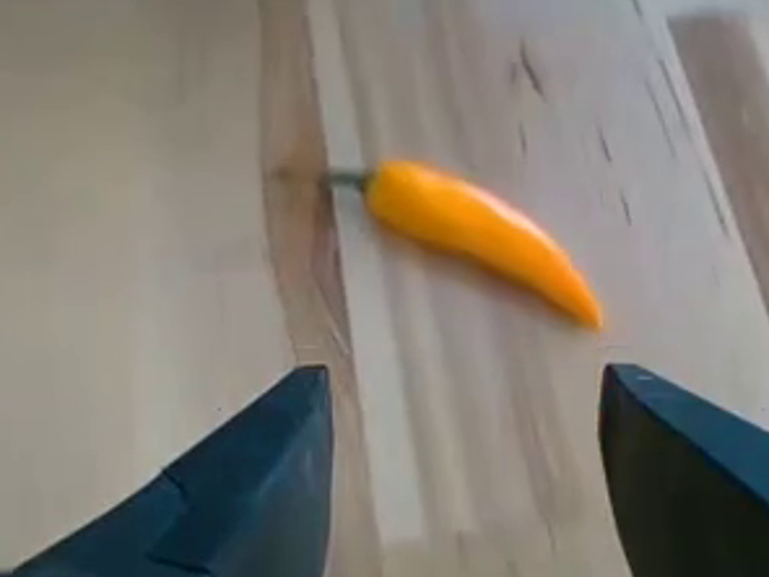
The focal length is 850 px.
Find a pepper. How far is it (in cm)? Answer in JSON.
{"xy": [424, 204], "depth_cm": 17.4}
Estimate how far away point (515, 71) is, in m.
0.20
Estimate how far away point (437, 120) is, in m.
0.20
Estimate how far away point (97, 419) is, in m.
0.17
